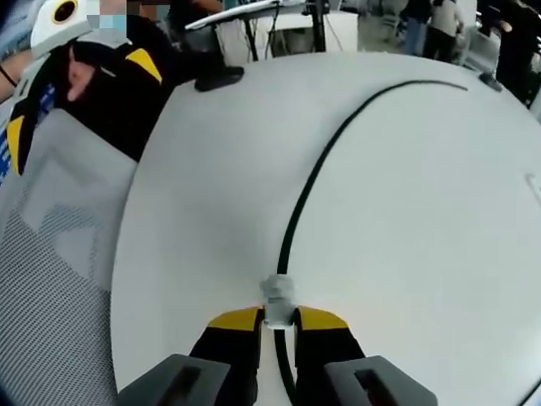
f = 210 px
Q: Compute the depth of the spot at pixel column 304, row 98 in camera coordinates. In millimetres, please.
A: 275 mm
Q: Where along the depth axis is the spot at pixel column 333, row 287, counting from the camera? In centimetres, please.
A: 13.4 cm
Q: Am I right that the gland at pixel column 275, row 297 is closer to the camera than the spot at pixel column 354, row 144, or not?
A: yes
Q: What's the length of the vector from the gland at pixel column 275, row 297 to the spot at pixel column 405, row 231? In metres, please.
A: 0.117 m
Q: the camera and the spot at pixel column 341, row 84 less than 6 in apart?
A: no
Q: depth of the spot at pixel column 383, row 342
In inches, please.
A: 4.1 in
